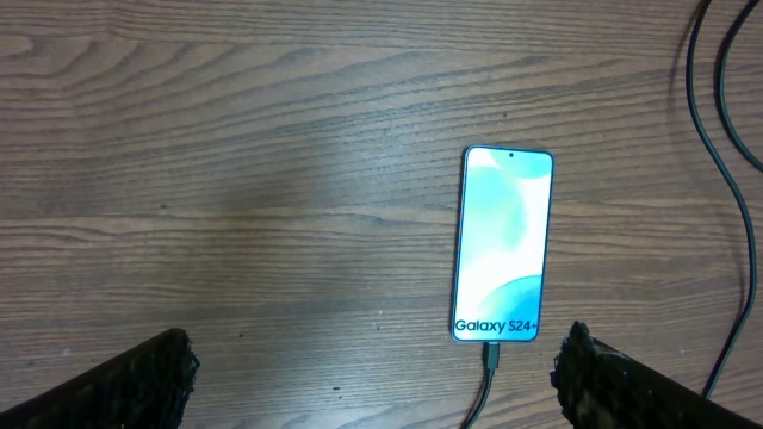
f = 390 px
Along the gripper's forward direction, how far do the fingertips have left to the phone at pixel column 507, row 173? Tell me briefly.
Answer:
22.0 cm from the fingertips.
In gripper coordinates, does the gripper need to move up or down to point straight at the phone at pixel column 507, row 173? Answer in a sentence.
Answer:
The gripper should go down.
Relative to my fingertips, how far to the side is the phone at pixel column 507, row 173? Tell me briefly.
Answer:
9.9 cm right, roughly.
